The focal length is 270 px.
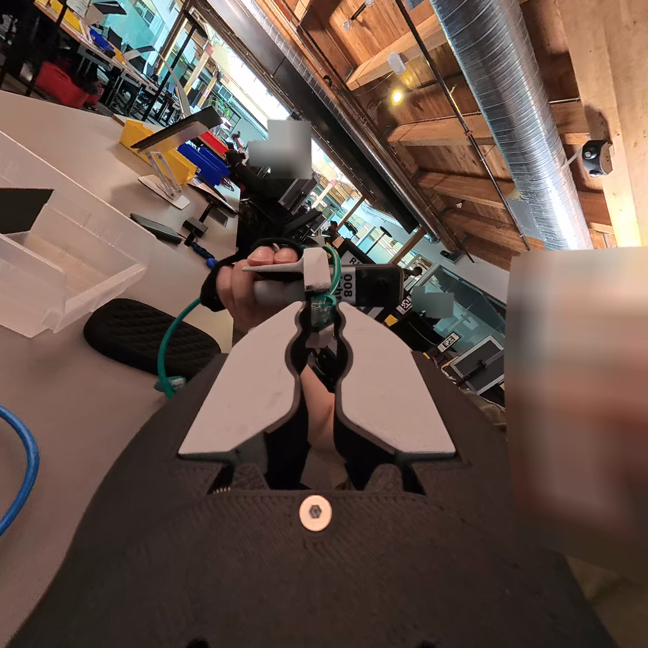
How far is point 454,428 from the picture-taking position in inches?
2.72

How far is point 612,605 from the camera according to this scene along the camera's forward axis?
0.221 metres

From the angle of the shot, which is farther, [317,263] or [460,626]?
[317,263]

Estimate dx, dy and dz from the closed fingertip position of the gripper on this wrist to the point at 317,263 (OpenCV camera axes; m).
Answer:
(-0.004, -0.028, 0.020)

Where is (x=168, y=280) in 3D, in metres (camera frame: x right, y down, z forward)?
(-0.328, -0.091, 0.572)

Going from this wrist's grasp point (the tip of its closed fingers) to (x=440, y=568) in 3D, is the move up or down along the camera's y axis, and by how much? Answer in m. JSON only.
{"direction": "down", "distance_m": 0.048}

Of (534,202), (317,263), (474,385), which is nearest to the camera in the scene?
(317,263)

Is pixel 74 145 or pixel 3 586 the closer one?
pixel 3 586

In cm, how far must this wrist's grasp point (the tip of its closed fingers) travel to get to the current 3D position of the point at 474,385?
172.8

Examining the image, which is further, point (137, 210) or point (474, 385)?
point (474, 385)

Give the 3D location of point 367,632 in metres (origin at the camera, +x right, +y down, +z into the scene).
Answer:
(0.006, 0.043, 0.038)

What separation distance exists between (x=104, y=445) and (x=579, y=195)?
490.0 cm

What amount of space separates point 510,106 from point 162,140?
2.592 m

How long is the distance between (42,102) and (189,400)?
1.463 metres

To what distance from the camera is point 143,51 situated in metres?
4.373

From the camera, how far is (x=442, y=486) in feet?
0.189

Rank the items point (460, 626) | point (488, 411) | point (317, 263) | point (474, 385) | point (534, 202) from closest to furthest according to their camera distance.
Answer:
point (460, 626)
point (317, 263)
point (488, 411)
point (474, 385)
point (534, 202)

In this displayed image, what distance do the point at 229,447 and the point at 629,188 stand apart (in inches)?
143.83

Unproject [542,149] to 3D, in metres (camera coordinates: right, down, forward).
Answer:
(1.866, -1.492, 2.318)

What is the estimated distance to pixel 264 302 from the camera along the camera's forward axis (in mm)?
236

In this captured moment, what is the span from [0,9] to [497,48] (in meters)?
4.641

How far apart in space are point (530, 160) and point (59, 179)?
324.3cm

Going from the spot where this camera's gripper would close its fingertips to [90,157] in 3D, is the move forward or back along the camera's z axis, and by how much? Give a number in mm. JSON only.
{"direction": "forward", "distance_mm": 709}

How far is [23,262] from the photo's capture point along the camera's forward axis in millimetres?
250

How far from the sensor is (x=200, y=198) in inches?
57.35

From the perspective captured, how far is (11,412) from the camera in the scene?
23.5 centimetres

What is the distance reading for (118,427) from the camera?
0.939 ft
